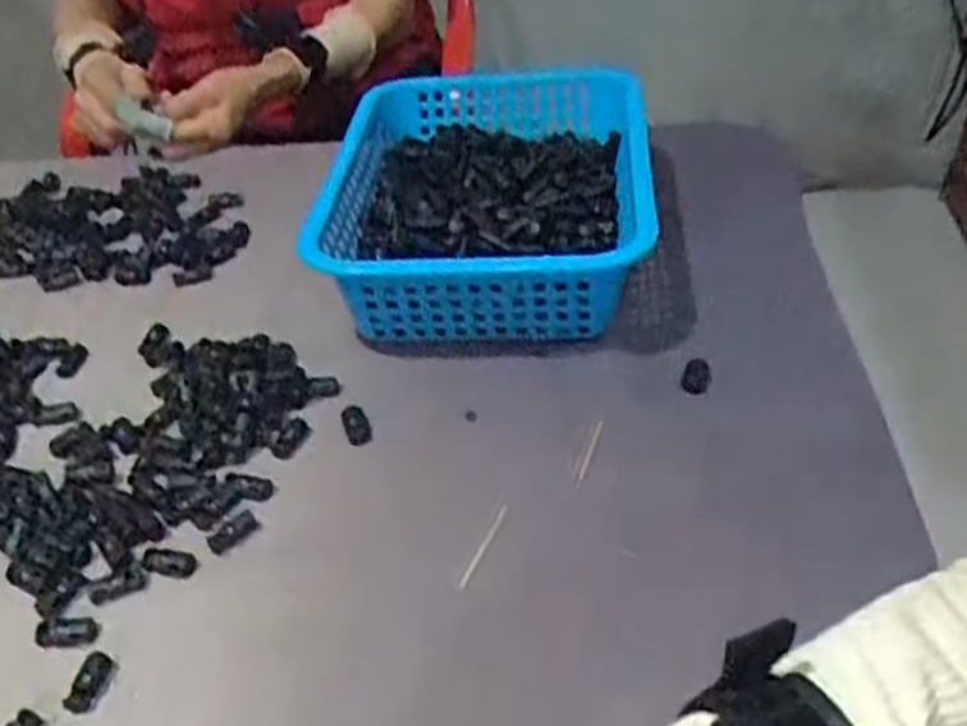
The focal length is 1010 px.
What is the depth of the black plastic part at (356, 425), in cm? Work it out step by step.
Edge pixels: (349, 405), (363, 445)
Real size ≈ 2.5 cm
Size in the image = √((363 - 349)² + (445 - 405)²) = 42 px
Depth = focal length × real size / size in the image = 1010 × 2.5 / 42 = 60.1 cm
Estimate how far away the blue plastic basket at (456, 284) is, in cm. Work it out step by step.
Edge pixels: (297, 237), (658, 237)
Real size ≈ 25.5 cm
Size in the image = 658 - 297 = 361 px
Depth = focal length × real size / size in the image = 1010 × 25.5 / 361 = 71.3 cm
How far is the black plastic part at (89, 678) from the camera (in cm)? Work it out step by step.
Edge pixels: (106, 654), (73, 713)
Real size ≈ 3.1 cm
Size in the image = √((106 - 73)² + (713 - 654)²) = 68 px
Depth = focal length × real size / size in the image = 1010 × 3.1 / 68 = 46.0 cm
